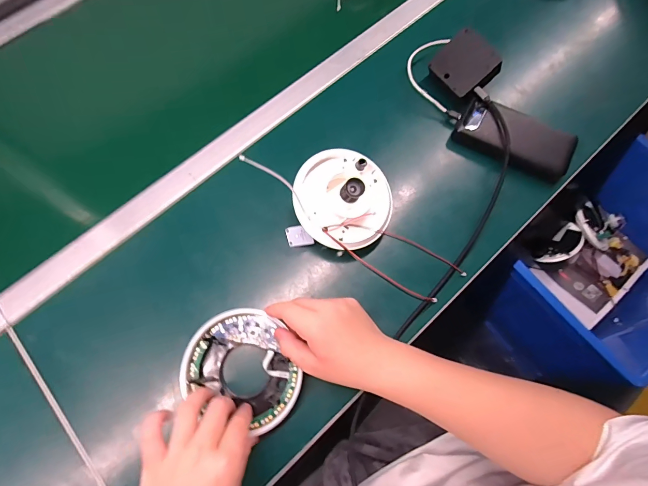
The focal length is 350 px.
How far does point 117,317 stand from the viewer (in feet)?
1.392

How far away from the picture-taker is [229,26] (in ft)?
2.252

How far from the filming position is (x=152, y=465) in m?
0.304

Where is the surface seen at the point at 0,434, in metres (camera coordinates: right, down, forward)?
(-0.368, 0.218, 0.393)

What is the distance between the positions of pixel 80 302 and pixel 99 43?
525 millimetres

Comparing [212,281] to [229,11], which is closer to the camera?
[212,281]

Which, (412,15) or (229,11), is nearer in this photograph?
(412,15)

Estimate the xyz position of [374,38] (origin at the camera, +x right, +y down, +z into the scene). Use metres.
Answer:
(0.082, -0.330, 0.557)

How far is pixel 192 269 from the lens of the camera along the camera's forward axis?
0.446 metres

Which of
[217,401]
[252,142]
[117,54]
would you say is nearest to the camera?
[217,401]

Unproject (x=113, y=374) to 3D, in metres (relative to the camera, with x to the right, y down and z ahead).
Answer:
(-0.246, 0.153, 0.403)

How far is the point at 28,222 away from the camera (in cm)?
80.3

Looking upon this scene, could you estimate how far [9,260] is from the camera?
79.8 cm

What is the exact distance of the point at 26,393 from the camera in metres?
0.405

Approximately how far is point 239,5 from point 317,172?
0.474 meters

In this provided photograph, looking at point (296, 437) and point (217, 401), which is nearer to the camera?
point (217, 401)

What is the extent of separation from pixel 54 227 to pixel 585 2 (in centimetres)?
116.5

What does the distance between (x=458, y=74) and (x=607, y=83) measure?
1.092 feet

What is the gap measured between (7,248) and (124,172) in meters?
0.320

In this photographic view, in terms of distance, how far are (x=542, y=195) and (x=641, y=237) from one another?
0.570 metres

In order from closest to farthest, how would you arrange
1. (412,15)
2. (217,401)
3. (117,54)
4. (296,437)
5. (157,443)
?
(157,443)
(217,401)
(296,437)
(412,15)
(117,54)

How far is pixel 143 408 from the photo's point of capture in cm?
39.2

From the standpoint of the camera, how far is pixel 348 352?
1.160 feet
